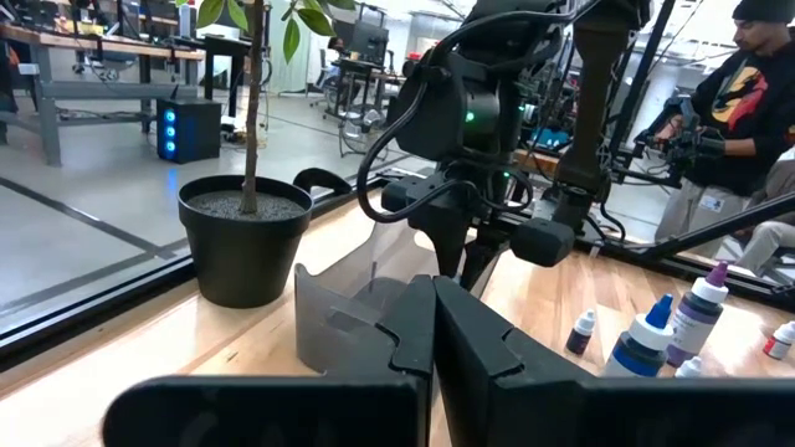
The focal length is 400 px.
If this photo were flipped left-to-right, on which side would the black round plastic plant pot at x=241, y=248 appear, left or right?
right
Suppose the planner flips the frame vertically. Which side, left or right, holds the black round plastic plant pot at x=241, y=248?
left
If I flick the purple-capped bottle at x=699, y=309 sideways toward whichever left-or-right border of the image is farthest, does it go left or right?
left
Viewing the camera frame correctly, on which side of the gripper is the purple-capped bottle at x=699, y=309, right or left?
right
